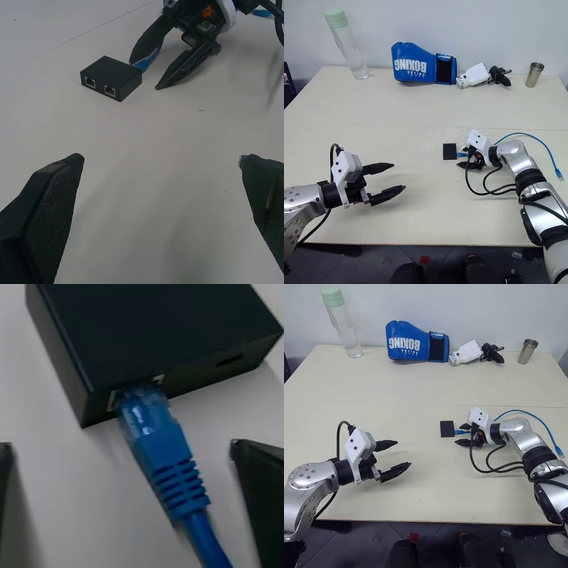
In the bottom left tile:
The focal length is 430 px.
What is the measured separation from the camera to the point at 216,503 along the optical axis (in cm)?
11.0

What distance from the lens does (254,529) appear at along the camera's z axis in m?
0.096

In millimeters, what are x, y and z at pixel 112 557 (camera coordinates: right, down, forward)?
(-7, 31, 101)

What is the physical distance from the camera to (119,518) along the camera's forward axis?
0.105 metres

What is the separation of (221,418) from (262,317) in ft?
0.092

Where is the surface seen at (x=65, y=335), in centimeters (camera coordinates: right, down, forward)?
(-1.8, -2.1, 9.9)

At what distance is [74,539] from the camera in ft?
0.329

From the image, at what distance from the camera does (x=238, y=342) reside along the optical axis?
0.357 feet

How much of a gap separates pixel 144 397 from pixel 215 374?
27mm

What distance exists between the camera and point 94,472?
108 millimetres

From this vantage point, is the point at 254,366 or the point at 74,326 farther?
the point at 254,366

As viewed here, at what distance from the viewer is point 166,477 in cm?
9.8

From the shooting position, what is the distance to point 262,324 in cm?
11.3

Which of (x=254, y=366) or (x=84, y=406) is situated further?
(x=254, y=366)

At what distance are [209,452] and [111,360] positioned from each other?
3.7 centimetres

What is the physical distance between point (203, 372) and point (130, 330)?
2.3cm

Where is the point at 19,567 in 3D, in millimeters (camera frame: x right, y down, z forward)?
(-27, 32, 93)

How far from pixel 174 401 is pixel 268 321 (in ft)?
0.102

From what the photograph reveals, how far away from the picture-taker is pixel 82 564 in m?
0.098

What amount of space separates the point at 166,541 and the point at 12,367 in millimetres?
62
